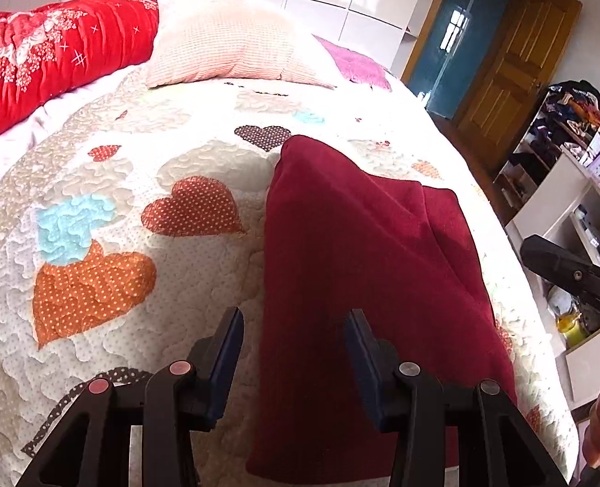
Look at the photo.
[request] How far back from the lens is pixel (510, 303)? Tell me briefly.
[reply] Pixel (510, 303) has a depth from the camera of 26.8 cm.
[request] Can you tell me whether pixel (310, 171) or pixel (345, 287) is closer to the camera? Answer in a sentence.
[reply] Measured from the camera, the closer of pixel (310, 171) and pixel (345, 287) is pixel (345, 287).
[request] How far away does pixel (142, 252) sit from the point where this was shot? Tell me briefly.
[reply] The distance between the lens and pixel (142, 252) is 20.2 cm.
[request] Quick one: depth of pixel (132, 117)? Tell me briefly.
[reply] The range from the camera to pixel (132, 117) is 33.6 cm.
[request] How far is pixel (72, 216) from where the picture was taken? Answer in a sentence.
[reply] The distance from the camera to pixel (72, 216) comes out to 20.5 cm.
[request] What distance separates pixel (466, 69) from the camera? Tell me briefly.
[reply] Pixel (466, 69) lies at roughly 228.1 cm from the camera.
